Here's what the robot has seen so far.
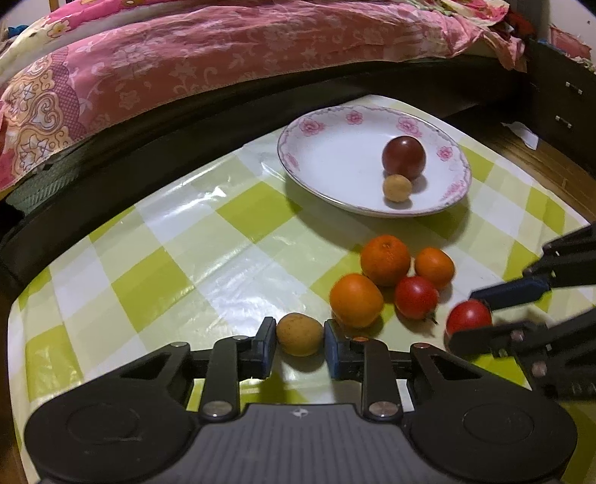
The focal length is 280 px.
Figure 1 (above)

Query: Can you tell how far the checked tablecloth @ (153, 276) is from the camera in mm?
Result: Roughly 197 millimeters.
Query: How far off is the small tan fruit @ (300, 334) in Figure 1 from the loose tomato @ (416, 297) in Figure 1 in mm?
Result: Roughly 75 millimeters.
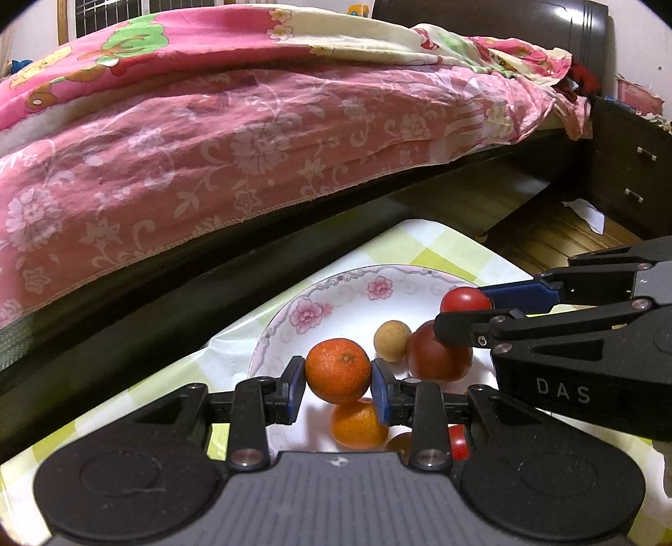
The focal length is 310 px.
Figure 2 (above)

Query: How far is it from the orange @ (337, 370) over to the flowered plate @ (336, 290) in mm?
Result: Roughly 93 millimeters.
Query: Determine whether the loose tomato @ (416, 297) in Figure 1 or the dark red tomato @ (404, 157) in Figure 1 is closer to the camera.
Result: The loose tomato.
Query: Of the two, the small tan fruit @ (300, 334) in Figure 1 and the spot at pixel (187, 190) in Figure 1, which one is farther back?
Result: The spot at pixel (187, 190) in Figure 1.
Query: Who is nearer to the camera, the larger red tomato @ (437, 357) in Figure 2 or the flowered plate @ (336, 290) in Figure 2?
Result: The larger red tomato.
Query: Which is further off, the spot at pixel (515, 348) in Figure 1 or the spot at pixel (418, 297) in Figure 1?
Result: The spot at pixel (418, 297) in Figure 1.
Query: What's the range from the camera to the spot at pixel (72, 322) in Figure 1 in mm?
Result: Roughly 166 millimeters.
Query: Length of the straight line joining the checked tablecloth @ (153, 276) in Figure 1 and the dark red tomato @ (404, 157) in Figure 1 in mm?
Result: Roughly 231 millimeters.
